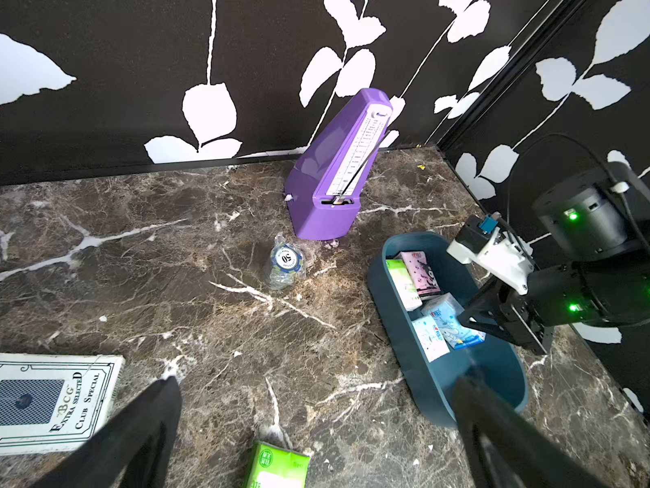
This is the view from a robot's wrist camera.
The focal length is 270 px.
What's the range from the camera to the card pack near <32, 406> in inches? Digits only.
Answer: 8.4
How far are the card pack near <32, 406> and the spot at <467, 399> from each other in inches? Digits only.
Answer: 12.1
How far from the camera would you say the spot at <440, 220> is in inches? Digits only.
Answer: 23.2
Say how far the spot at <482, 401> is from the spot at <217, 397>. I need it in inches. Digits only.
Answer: 10.7
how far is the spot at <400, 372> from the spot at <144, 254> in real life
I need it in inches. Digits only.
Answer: 13.9
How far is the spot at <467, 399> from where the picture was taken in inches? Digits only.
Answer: 3.6
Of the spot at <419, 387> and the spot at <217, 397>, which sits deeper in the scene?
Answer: spot at <419, 387>
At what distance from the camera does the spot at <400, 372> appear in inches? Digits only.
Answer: 14.8
